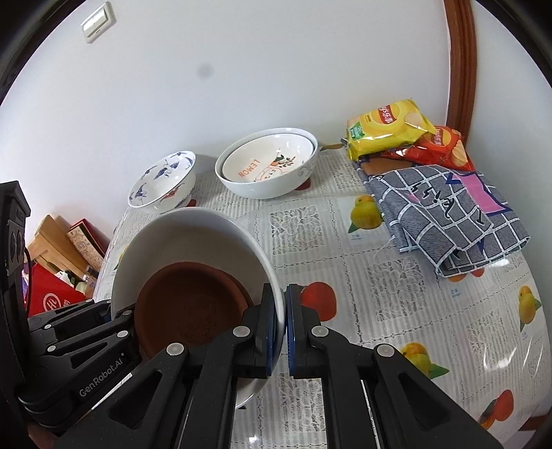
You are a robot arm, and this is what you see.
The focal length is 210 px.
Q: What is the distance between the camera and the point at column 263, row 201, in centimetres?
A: 38.5 cm
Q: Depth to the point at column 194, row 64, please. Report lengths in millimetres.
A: 305 mm
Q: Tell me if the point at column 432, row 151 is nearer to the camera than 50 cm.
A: yes
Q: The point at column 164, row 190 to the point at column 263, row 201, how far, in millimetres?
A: 269 mm
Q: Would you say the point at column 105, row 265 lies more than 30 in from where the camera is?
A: no
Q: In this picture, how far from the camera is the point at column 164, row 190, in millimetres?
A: 459 mm
